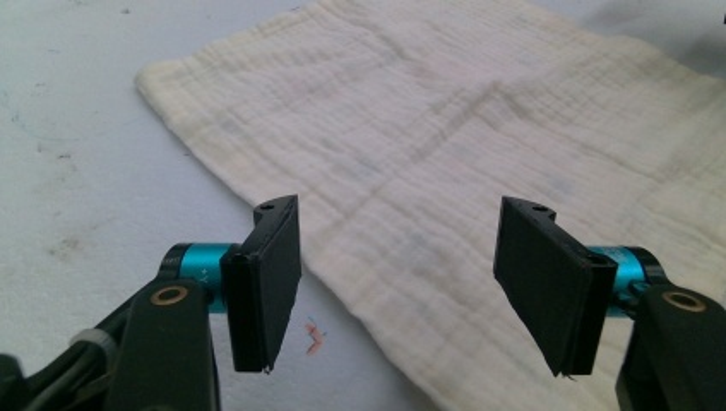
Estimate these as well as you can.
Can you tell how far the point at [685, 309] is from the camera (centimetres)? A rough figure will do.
6 centimetres

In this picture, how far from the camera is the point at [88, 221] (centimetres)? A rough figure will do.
16 centimetres

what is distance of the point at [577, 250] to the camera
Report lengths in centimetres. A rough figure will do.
7 centimetres

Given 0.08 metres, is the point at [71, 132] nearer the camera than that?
no

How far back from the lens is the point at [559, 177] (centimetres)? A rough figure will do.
19 centimetres

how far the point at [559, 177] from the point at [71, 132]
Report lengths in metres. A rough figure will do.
0.25 metres

